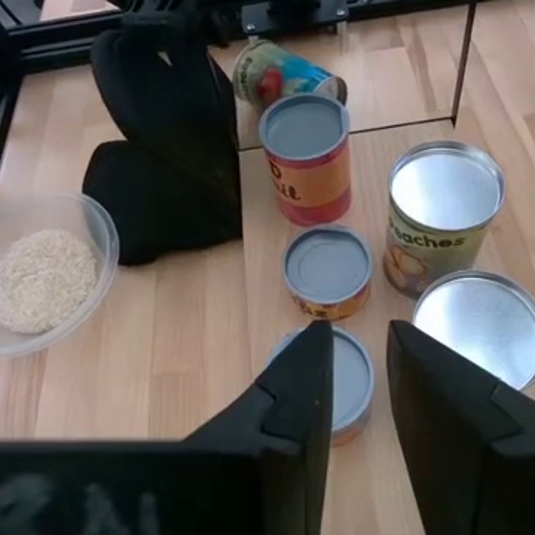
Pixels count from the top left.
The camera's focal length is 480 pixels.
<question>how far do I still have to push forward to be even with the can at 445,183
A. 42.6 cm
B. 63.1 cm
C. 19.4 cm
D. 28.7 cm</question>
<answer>C</answer>
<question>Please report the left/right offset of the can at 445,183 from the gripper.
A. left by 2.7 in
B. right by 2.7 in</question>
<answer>B</answer>
